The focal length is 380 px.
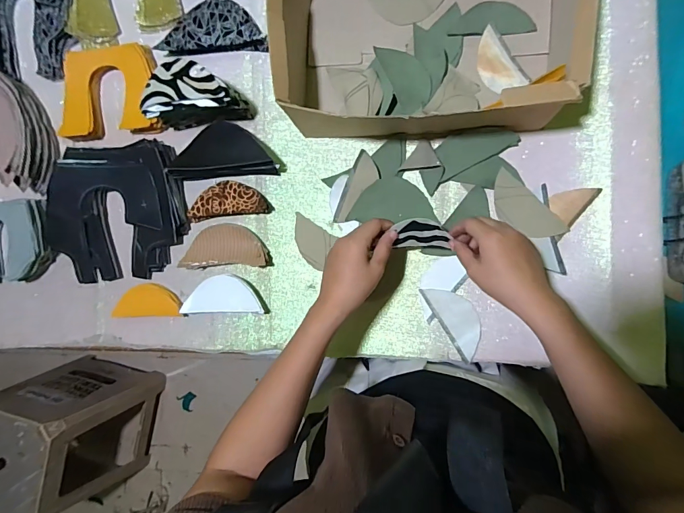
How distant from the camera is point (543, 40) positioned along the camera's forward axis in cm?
46.4

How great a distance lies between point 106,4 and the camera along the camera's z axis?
1.876 ft

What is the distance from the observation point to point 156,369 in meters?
1.318

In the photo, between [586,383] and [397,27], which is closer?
[586,383]

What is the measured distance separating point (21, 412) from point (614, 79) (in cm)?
147.1

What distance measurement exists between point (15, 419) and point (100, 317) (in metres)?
0.757

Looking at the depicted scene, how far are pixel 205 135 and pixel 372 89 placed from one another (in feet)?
0.751

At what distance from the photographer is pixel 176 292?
55.9 cm

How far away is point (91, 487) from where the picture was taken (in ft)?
3.616

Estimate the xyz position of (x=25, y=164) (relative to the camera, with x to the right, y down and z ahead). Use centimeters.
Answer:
(-45.4, -13.2, 55.9)

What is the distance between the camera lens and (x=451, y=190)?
49.0cm

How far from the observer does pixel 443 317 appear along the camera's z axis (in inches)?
19.29

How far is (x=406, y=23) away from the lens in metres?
0.498

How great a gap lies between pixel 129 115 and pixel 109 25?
0.469ft

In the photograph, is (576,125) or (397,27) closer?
(576,125)

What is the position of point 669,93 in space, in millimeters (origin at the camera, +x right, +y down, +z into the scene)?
(503, -250, 566)

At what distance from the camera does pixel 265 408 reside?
371 mm

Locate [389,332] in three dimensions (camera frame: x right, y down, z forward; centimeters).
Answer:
(6.5, 10.1, 50.3)

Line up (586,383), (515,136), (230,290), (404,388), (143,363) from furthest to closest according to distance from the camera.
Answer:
(143,363)
(230,290)
(515,136)
(404,388)
(586,383)

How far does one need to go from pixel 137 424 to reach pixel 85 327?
2.947 ft

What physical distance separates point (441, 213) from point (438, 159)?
0.069 meters

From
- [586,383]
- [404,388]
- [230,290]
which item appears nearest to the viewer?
[586,383]

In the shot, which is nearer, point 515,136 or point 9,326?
point 515,136
